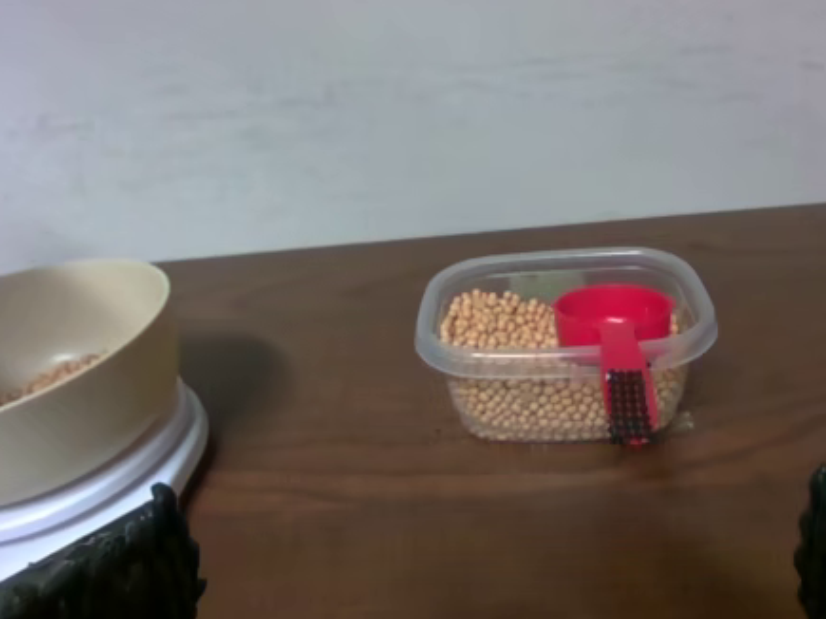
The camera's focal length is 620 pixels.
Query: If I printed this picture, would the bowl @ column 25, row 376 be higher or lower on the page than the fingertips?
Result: higher
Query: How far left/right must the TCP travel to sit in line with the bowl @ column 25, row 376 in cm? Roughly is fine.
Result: left 29 cm
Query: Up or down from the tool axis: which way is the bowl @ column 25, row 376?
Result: down
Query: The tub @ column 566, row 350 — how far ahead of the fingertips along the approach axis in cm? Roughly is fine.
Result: 20 cm
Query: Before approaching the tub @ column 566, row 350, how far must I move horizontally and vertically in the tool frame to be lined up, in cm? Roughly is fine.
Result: right 4 cm; down 6 cm
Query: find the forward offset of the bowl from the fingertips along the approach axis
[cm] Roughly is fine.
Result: 26 cm
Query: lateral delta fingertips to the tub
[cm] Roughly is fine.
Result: right 4 cm
